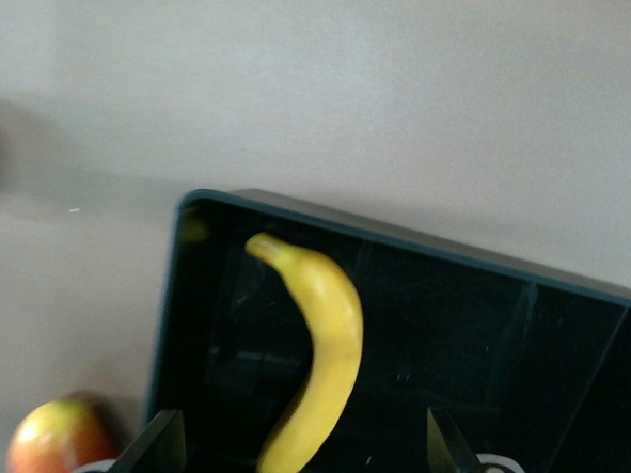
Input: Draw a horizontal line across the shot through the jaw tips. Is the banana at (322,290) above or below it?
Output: Above.
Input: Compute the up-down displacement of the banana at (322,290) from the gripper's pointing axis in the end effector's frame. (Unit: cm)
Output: 3.4cm up.
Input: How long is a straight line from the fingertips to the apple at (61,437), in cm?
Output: Approximately 22.6cm.
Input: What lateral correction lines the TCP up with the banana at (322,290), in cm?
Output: 0.3cm to the right.
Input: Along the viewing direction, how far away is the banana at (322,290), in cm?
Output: Approximately 26.2cm.
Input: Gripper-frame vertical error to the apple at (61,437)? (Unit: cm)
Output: 7.1cm down.
